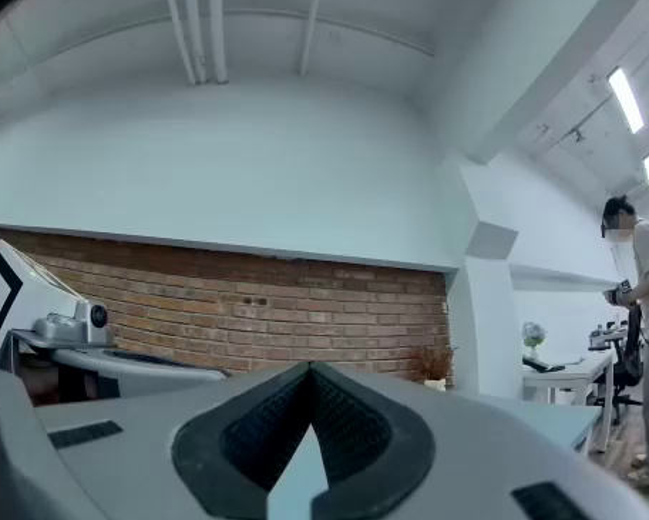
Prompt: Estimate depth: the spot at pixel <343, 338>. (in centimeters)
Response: ~101.7 centimeters

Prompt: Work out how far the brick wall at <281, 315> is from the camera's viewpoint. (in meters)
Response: ~0.987 meters

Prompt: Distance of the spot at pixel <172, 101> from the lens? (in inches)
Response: ~44.2 inches

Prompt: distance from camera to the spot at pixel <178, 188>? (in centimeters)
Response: ~93.1 centimeters

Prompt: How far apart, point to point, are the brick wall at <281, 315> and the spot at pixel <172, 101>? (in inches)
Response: ~65.2 inches

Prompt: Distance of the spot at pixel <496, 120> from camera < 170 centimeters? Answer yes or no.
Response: yes

